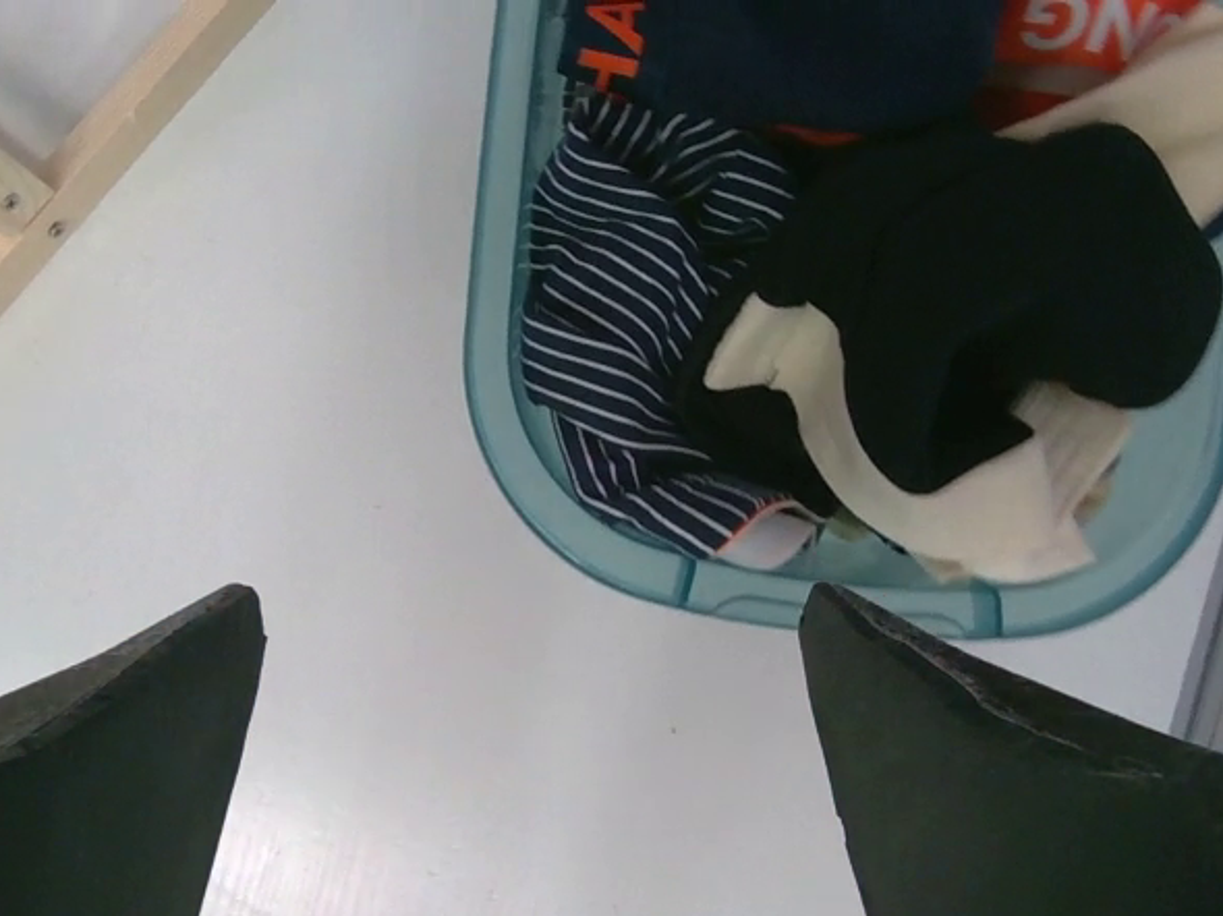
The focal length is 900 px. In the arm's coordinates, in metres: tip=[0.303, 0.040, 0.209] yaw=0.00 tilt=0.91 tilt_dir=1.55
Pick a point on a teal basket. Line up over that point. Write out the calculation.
Teal basket: pixel (1141, 533)
Spot straight below the gripper: (520, 548)
Error right in the picture ~ 0.199 m
Error up in the picture ~ 0.008 m
Picture right, in the arm's axes = (cos(yaw), sin(yaw)) = (cos(0.00), sin(0.00)) = (1.000, 0.000)
Picture up, in the arm's axes = (-sin(yaw), cos(yaw)) = (0.000, 1.000)
Move = error right * picture right + error up * picture up = 0.199 * (1.000, 0.000) + 0.008 * (0.000, 1.000) = (0.199, 0.008) m
Goal = tip + move = (0.303, 0.040) + (0.199, 0.008) = (0.502, 0.048) m
Length of the move = sqrt(0.199**2 + 0.008**2) = 0.199 m
Lined up before the move (within 0.02 m)? 0.199 >= 0.02, so no
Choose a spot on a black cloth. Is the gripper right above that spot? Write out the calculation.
Black cloth: pixel (1002, 260)
Spot straight below the gripper: (520, 548)
Error right in the picture ~ 0.129 m
Error up in the picture ~ 0.083 m
Picture right, in the arm's axes = (cos(yaw), sin(yaw)) = (cos(0.00), sin(0.00)) = (1.000, 0.000)
Picture up, in the arm's axes = (-sin(yaw), cos(yaw)) = (0.000, 1.000)
Move = error right * picture right + error up * picture up = 0.129 * (1.000, 0.000) + 0.083 * (0.000, 1.000) = (0.129, 0.083) m
Goal = tip + move = (0.303, 0.040) + (0.129, 0.083) = (0.432, 0.123) m
Length of the move = sqrt(0.129**2 + 0.083**2) = 0.153 m
Lined up (within 0.02 m)? 0.153 >= 0.02, so no
